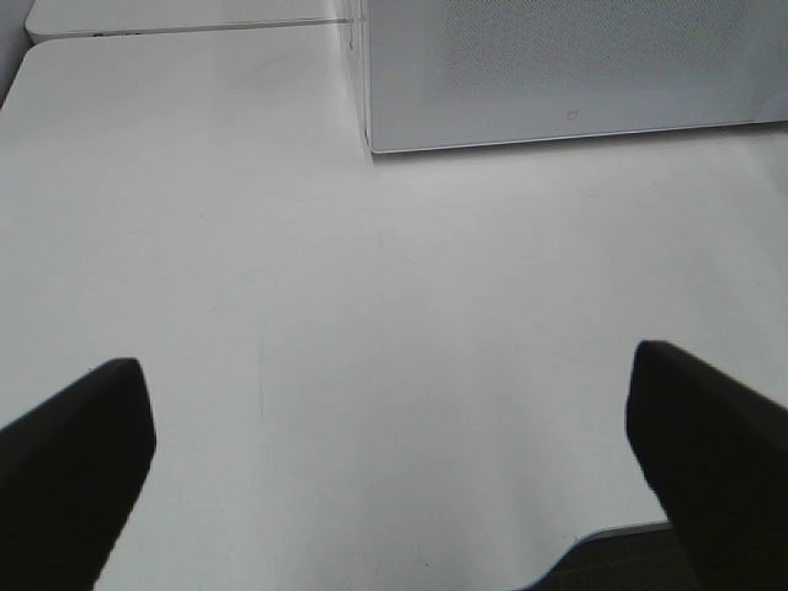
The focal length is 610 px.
vertical error from the gripper's centerline to the microwave near (450, 73), wrist view: up 4.6 cm
the microwave near (450, 73) horizontal offset from tool tip: right 5.1 cm
the microwave near (450, 73) distance to camera: 47.1 cm
